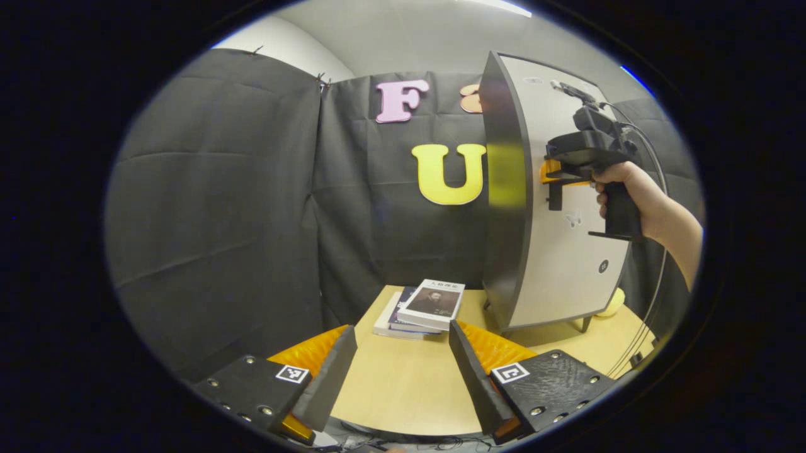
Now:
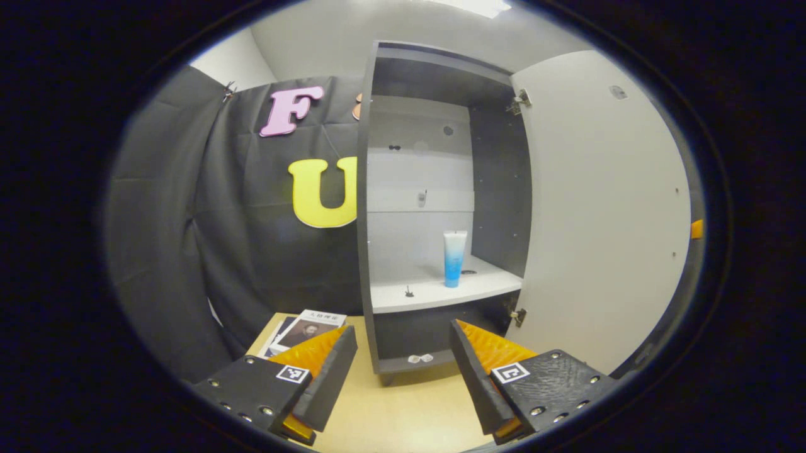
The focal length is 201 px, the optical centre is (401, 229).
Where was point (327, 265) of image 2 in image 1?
[447, 240]
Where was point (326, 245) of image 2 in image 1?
[447, 221]
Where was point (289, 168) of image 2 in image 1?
[413, 152]
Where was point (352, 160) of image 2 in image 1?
[473, 146]
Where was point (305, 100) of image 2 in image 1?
[413, 92]
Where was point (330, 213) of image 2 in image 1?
[454, 192]
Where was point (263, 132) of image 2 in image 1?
[379, 119]
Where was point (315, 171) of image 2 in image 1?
[437, 155]
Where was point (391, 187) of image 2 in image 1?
hidden
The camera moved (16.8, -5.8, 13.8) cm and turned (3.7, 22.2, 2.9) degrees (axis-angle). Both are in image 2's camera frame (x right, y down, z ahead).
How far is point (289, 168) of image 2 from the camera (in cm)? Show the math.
In image 1: (413, 152)
Lens distortion: too large to triangulate
Depth ≈ 72.9 cm
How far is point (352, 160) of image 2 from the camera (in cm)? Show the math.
In image 1: (473, 146)
Lens distortion: too large to triangulate
Depth ≈ 77.4 cm
